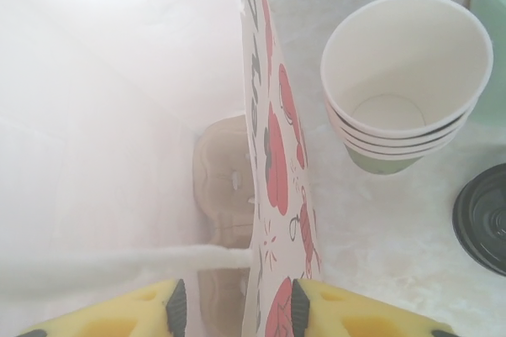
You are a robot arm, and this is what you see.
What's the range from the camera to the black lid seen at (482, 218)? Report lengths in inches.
10.6 inches

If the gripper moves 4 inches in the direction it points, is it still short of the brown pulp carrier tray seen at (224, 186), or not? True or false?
true

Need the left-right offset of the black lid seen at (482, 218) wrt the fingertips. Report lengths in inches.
right 7.9 inches

